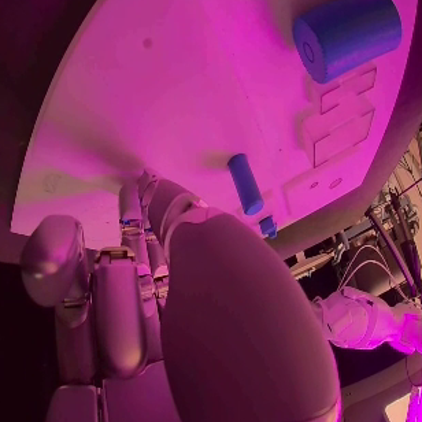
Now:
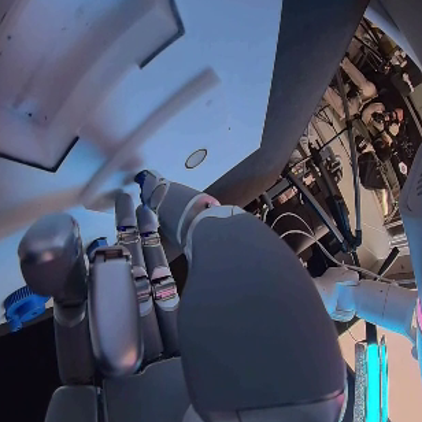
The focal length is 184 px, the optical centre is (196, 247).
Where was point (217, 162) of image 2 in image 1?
[338, 190]
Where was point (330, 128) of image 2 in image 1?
[410, 175]
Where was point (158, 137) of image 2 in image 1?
[331, 169]
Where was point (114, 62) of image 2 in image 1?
[347, 142]
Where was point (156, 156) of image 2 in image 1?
[324, 178]
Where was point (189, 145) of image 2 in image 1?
[337, 176]
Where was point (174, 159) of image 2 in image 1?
[328, 182]
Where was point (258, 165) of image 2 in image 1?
[354, 199]
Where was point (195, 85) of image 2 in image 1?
[351, 149]
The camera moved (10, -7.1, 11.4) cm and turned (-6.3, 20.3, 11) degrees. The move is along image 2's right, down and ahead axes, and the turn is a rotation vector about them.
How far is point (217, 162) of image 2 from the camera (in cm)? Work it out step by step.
Same point in image 1: (338, 190)
Lens distortion: too large to triangulate
Estimated depth ≈ 19.8 cm
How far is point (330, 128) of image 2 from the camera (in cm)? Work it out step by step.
Same point in image 1: (410, 175)
Lens distortion: too large to triangulate
Estimated depth ≈ 192.8 cm
